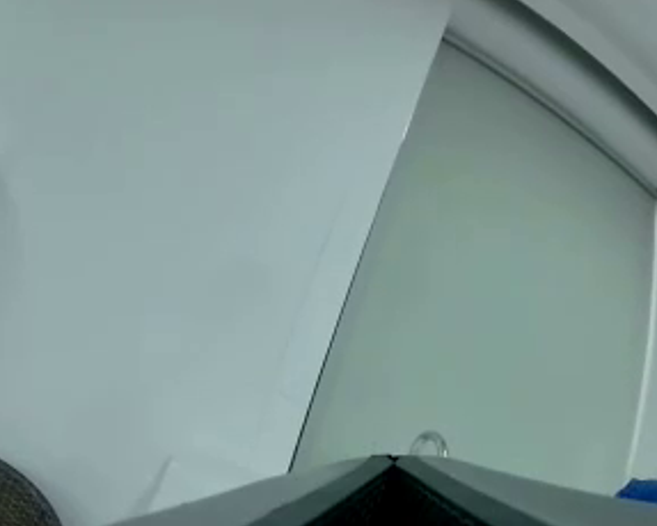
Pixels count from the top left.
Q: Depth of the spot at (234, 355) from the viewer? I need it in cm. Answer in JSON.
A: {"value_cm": 80.5}
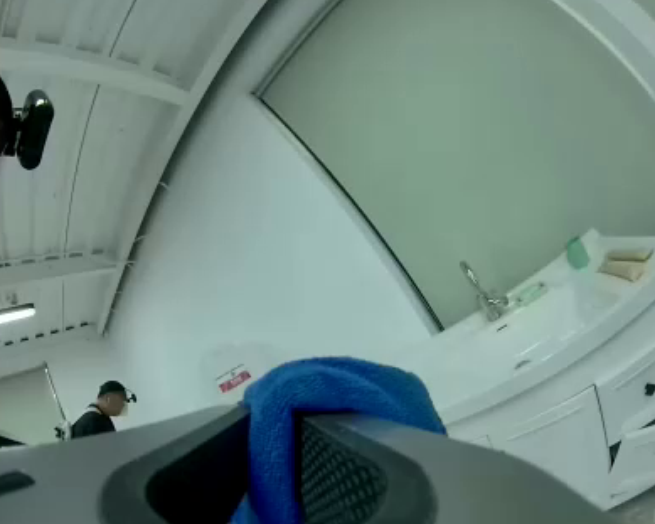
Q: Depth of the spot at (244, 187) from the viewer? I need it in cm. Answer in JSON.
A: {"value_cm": 149.9}
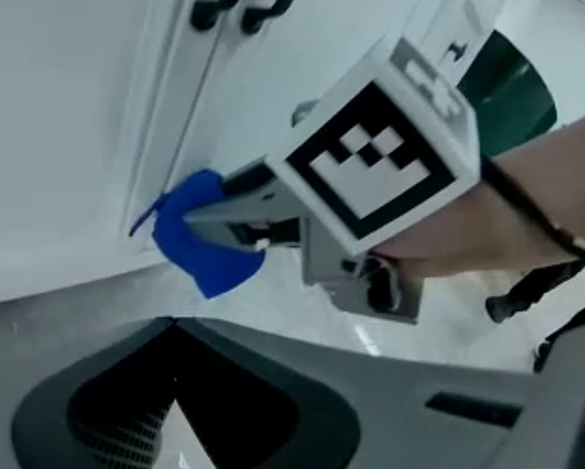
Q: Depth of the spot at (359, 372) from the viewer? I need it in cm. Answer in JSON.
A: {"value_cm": 8.4}
